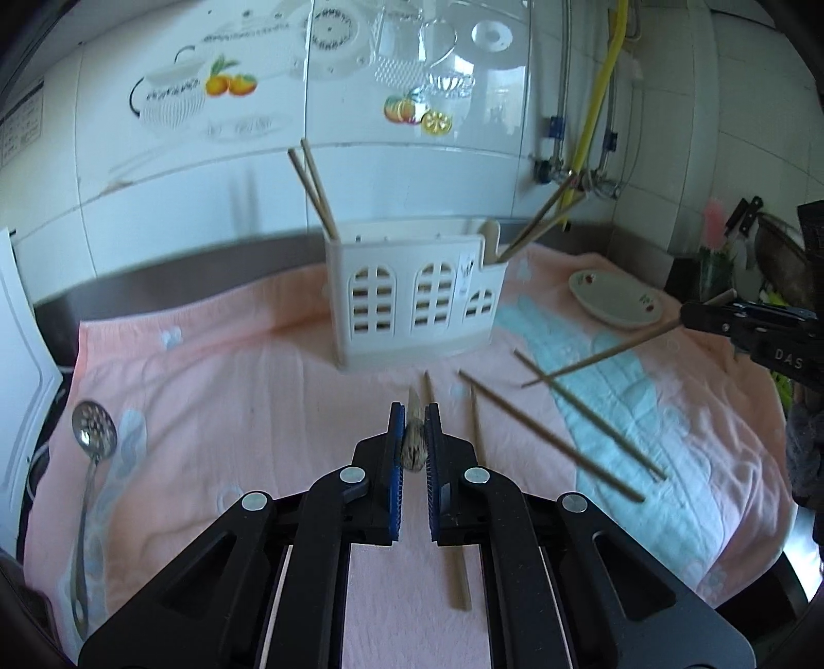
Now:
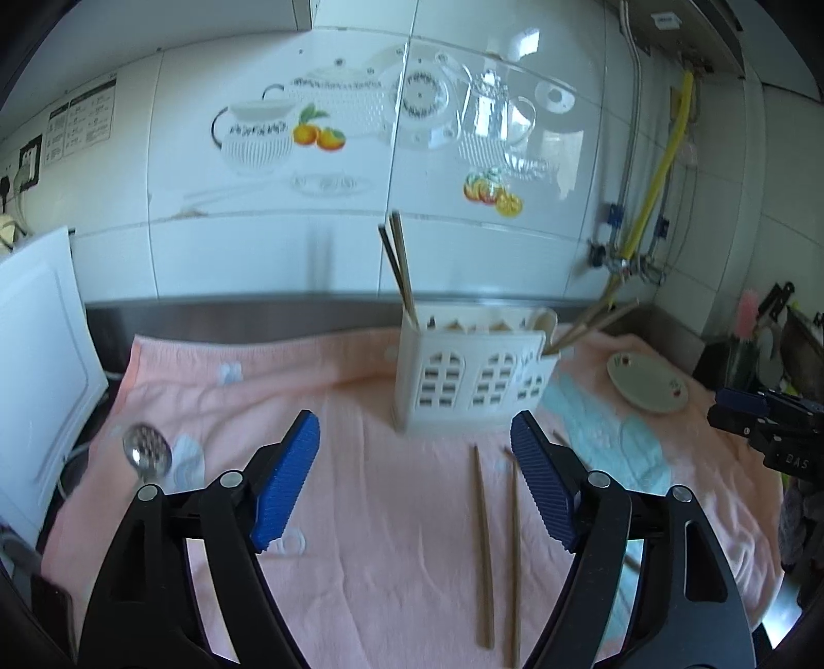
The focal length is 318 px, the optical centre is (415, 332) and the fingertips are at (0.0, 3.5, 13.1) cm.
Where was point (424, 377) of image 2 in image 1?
[352, 298]
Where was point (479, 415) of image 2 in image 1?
[426, 338]
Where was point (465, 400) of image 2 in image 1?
[406, 321]
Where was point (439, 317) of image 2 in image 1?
[365, 236]
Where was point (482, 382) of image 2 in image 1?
[420, 297]
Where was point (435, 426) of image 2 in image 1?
[378, 355]
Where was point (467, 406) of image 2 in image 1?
[409, 328]
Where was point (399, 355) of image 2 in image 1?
[330, 285]
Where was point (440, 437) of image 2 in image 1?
[386, 368]
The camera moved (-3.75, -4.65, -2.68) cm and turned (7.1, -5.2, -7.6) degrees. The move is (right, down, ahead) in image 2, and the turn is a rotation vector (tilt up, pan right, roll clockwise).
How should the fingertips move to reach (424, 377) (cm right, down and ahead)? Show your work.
Same point in image 1: (352, 298)
Lens distortion: small
Corrected for the turn = (352, 298) rotated by (-7.1, 5.2, 7.6) degrees = (384, 332)
Disparity in y = 332 - 377 = -45 px
Pixels from centre = 332 - 332 = 0 px
Depth = (focal length * move down - pixels from centre * move ahead) / disparity = (318 * (-4.65) - 0 * (-2.68)) / (-45) = (-1478.7 - 0) / (-45) = -1478.7 / (-45) = 32.9 cm
Right of the camera = (x - centre x) * depth / focal length = (424 - 415) * 32.9 / 318 = 0.9 cm
Down from the camera = (y - centre y) * depth / focal length = (377 - 332) * 32.9 / 318 = 4.7 cm
Offset = (right, down, depth) - fingertips = (0.9, 4.7, 32.9) - (0.0, 3.5, 13.1) = (0.9, 1.2, 19.8) cm
If I closed now, would that point be between the fingertips? no
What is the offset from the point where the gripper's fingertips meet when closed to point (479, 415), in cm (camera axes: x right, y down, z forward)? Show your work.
Same point in image 1: (426, 338)
Lens distortion: too large to triangulate
Depth by eye ≈ 36.1 cm
Right of the camera ≈ 7.6 cm
Down from the camera ≈ 9.8 cm
Offset = (right, down, depth) - fingertips = (7.6, 9.8, 36.1) - (0.0, 3.5, 13.1) = (7.6, 6.3, 23.0) cm
If I closed now, would that point be between the fingertips? no
